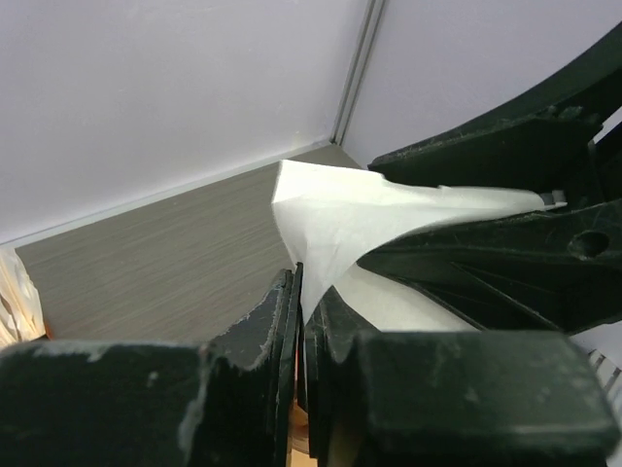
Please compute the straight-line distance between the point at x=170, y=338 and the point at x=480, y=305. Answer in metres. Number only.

0.510

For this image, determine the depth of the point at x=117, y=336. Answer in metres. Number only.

0.549

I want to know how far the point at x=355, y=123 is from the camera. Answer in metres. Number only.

0.950

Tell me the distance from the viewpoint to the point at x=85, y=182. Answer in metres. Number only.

0.645

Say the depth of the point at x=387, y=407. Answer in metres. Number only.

0.031

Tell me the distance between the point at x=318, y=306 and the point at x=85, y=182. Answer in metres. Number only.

0.673

